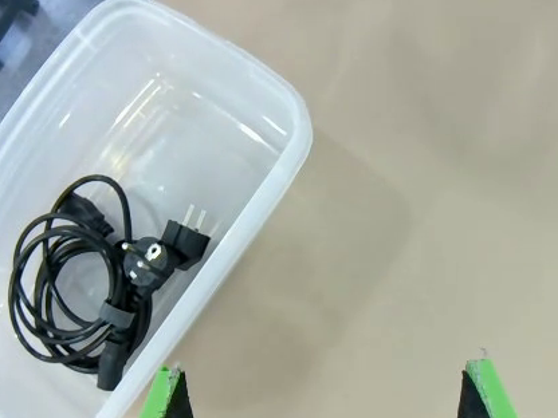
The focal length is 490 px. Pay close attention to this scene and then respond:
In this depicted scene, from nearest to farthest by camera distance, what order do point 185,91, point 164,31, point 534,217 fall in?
point 164,31 → point 534,217 → point 185,91

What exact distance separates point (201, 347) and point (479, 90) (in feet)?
1.099

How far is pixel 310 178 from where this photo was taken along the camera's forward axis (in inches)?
16.29

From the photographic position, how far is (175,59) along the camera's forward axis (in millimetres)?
390

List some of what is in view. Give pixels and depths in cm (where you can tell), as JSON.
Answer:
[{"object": "bin", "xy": [267, 201], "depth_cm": 31.3}, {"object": "cable", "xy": [86, 275]}]

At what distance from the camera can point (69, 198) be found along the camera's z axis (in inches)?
15.86

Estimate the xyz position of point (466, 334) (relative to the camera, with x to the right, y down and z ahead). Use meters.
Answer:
(0.153, 0.102, 0.371)

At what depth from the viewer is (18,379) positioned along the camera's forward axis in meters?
0.371

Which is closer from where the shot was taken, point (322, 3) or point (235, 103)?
point (235, 103)

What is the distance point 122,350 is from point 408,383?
231 mm

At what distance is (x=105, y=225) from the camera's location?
0.394 meters

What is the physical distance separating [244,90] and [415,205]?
0.553 ft

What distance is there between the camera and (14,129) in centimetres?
34.9

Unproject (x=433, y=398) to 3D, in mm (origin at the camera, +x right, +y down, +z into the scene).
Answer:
(126, 156, 365)

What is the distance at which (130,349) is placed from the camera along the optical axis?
0.365 meters

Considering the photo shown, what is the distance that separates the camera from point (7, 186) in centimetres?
37.0

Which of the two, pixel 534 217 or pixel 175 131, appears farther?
pixel 175 131

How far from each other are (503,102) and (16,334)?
1.558 ft
